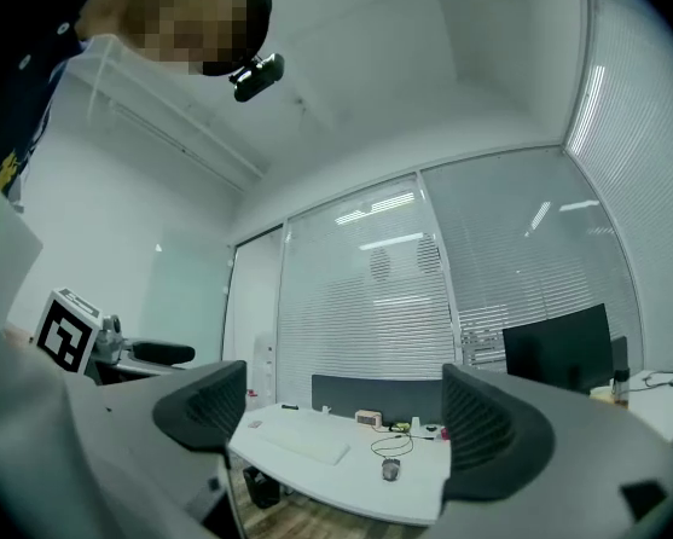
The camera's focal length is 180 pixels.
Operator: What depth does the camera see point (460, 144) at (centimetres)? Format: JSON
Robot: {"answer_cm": 118.5}
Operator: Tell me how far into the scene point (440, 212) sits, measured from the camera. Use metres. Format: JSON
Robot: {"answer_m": 1.163}
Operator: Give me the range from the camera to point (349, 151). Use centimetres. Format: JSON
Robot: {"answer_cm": 181.5}
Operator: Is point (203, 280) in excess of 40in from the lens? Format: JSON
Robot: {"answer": true}
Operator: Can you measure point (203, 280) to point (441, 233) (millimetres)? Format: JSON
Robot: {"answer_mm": 2655}
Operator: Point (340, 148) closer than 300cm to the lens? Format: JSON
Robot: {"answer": true}
